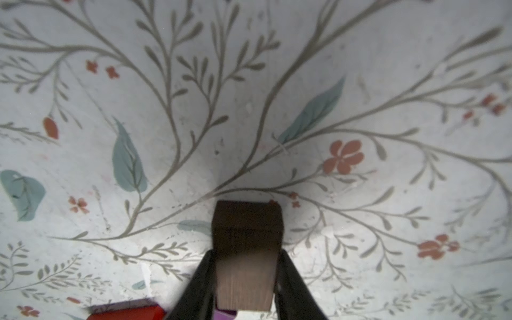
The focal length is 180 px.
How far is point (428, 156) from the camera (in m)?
0.07
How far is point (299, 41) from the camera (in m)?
0.06
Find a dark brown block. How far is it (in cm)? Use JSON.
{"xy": [248, 228], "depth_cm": 7.3}
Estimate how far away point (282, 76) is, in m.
0.06
